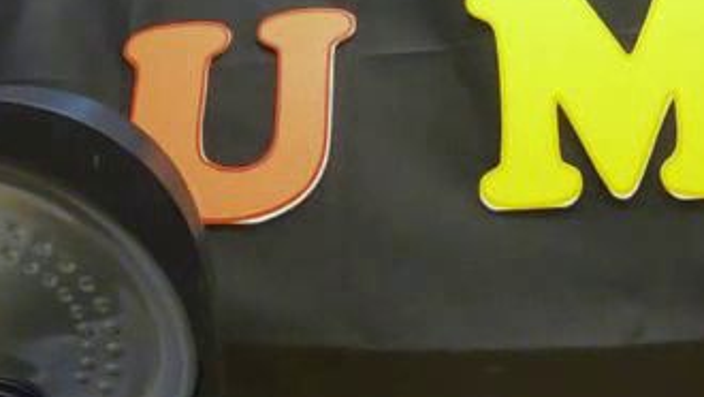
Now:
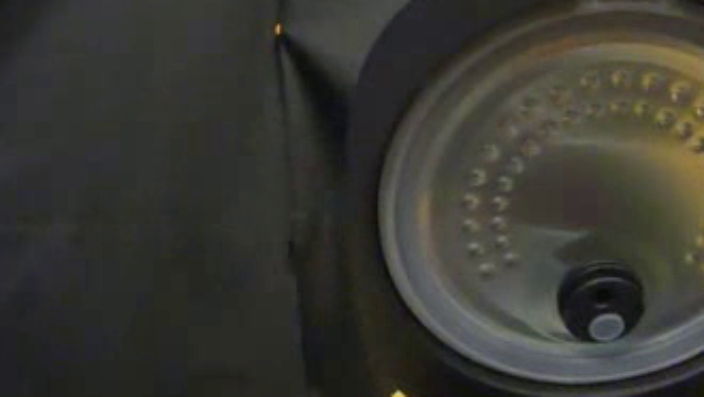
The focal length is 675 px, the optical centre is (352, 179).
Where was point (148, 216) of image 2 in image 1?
out of view
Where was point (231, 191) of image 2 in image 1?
out of view
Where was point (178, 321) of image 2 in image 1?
out of view
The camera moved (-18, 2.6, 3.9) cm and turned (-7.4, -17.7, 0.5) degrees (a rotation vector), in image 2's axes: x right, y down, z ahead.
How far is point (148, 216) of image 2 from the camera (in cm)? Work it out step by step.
Same point in image 1: out of view, so can't triangulate
Depth ≈ 84.4 cm
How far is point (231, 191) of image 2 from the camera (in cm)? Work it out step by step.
Same point in image 1: out of view, so can't triangulate
Depth ≈ 92.3 cm
